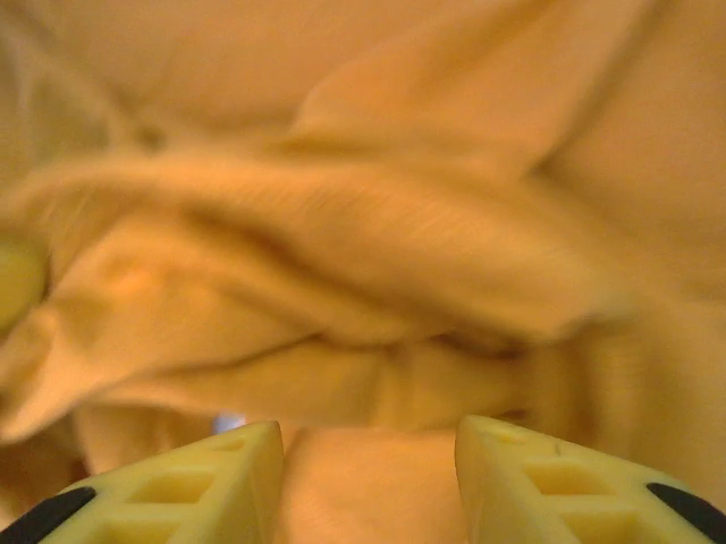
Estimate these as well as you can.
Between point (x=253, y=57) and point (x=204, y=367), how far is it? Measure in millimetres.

124

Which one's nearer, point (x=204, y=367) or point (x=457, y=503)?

point (x=204, y=367)

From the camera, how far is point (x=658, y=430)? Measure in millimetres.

122

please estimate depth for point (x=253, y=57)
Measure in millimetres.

173

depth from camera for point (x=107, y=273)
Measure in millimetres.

113

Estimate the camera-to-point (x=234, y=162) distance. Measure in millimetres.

103

